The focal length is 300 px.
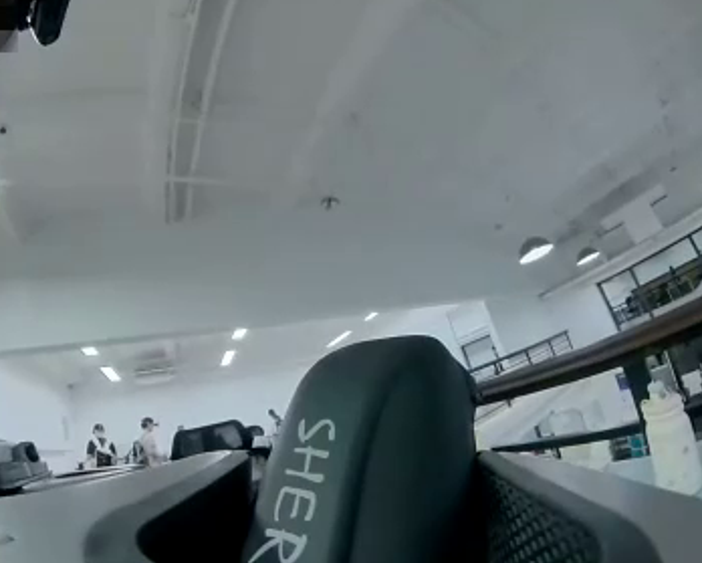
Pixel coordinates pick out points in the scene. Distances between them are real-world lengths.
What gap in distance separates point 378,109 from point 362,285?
2.189m

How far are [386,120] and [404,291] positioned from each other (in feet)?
7.863

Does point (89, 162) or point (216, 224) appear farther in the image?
point (216, 224)

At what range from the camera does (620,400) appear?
5575mm

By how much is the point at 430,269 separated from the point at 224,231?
3.159 metres

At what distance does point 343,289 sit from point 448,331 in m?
3.822

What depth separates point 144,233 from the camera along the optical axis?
2927mm

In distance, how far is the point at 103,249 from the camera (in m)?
2.662

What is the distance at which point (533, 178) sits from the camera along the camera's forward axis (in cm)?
446.6

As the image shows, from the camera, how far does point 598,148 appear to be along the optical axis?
3.952 metres

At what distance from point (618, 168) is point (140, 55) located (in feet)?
23.167

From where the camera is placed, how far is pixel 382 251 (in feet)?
14.662

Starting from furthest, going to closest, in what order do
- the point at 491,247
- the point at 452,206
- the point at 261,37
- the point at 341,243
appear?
the point at 491,247 > the point at 452,206 > the point at 341,243 > the point at 261,37

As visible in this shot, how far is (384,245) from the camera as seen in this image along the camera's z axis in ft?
14.823

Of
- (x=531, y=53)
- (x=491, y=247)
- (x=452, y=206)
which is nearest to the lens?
(x=531, y=53)

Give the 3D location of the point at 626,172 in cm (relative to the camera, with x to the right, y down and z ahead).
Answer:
(528.8, -221.5, 457.0)

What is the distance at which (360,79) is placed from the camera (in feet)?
8.461

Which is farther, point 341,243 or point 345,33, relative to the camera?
point 341,243

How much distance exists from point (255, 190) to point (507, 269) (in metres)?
5.240

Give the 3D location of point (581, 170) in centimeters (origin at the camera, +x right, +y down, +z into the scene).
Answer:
(395.4, -198.3, 440.0)

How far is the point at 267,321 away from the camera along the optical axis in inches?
133.08

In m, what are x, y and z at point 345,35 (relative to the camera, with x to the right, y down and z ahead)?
(-0.052, -2.016, 2.157)

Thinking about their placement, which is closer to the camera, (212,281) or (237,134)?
(237,134)
